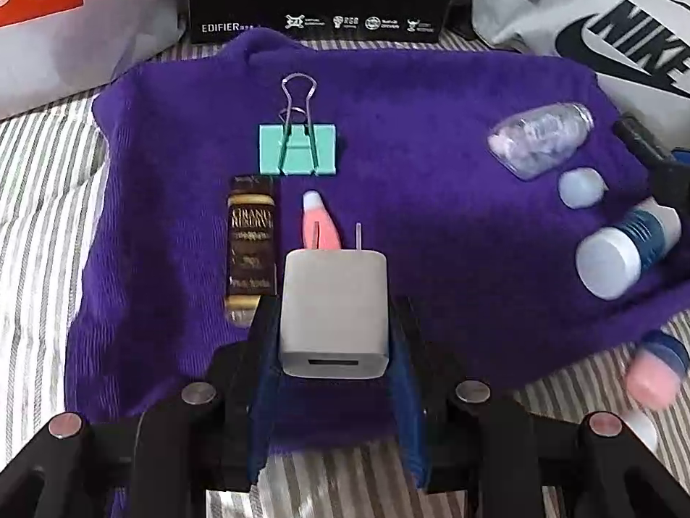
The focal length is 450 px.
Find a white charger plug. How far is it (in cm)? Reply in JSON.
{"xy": [334, 316], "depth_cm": 10.1}
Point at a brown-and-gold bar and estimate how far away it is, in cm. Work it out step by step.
Pixel: (251, 251)
Edges: (226, 247), (276, 249)
Apparent size = √((276 − 226)² + (249 − 247)²) = 50 px
Physical size ≈ 2.3 cm
Distance = focal length × physical size ÷ apparent size = 450 × 2.3 ÷ 50 = 20.7 cm
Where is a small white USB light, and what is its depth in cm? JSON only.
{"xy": [583, 189], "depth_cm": 23.8}
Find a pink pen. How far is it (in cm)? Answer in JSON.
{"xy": [320, 225], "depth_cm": 20.9}
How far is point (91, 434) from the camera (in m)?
0.065
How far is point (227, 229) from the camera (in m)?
0.204
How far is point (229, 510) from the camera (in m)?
0.138
